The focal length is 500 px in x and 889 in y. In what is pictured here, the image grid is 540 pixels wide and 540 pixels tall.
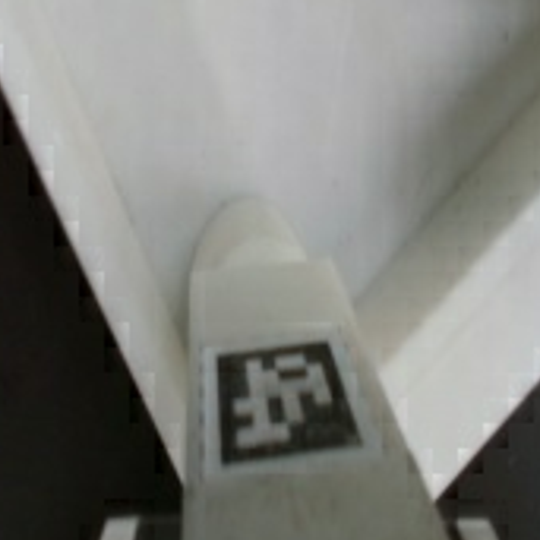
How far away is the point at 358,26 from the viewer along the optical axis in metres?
0.134

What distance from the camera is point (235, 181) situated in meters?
0.134

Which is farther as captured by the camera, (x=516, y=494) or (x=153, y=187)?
(x=516, y=494)

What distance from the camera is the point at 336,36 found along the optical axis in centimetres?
13.3

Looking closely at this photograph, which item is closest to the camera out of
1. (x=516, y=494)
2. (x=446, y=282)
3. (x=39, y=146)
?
(x=39, y=146)

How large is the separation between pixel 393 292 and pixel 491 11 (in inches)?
2.01

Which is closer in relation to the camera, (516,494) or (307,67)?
(307,67)

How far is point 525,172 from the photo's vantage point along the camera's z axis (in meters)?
0.130

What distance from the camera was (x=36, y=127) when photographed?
3.92 inches

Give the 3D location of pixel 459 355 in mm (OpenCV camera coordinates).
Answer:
(47, 12, 125)

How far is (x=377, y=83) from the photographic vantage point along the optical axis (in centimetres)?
13.7

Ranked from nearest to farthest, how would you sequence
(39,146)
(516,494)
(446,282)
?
(39,146) → (446,282) → (516,494)

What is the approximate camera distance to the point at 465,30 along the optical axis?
139 mm

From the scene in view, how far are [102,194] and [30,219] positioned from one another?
2.7 cm

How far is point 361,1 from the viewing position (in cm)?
13.3

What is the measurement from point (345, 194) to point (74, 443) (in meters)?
0.087

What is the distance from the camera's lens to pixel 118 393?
141 mm

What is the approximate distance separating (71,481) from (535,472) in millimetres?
151

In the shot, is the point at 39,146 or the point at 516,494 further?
the point at 516,494

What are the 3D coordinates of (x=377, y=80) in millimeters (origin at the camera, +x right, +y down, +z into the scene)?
(29, -29, 137)

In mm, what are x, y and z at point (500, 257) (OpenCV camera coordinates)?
(56, -2, 123)

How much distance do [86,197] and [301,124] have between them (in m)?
0.058

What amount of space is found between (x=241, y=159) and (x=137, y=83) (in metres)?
0.029
